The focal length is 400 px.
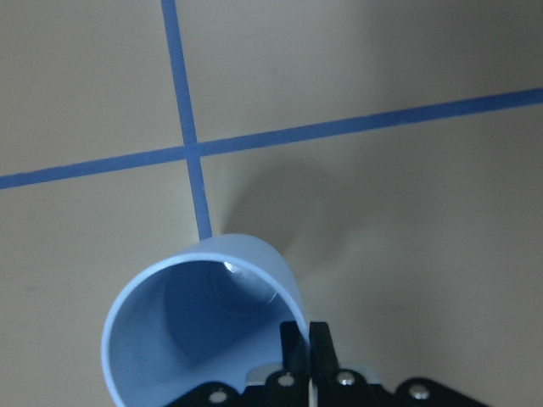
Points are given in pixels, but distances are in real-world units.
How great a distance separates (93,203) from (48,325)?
0.353 feet

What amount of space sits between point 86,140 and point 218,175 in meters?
0.10

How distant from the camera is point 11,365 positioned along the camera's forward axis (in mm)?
321

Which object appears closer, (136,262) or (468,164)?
(468,164)

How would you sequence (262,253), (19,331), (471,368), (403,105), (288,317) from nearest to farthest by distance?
(262,253) → (288,317) → (403,105) → (471,368) → (19,331)

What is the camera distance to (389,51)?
253 millimetres

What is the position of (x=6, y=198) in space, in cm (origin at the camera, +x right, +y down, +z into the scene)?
(-20.5, -0.3, 29.8)

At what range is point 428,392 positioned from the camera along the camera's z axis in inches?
4.50

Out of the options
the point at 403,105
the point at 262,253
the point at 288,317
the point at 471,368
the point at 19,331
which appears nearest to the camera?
the point at 262,253

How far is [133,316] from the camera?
0.18 metres

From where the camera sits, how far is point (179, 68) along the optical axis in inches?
10.62

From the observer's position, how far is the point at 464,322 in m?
0.27

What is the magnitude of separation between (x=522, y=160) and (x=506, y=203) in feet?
0.09

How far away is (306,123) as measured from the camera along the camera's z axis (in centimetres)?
26.6

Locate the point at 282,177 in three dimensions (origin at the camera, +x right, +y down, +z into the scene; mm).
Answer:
(3, -17, 273)

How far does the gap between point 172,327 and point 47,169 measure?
166mm

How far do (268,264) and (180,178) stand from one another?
0.13m

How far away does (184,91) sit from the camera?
0.27 metres

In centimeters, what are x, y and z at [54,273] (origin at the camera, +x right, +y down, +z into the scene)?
(-17.2, 5.4, 30.3)

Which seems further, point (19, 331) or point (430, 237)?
point (19, 331)

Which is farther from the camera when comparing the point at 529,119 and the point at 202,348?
the point at 529,119

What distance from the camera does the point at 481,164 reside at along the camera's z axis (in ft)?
0.84

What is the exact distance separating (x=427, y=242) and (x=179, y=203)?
17.4cm
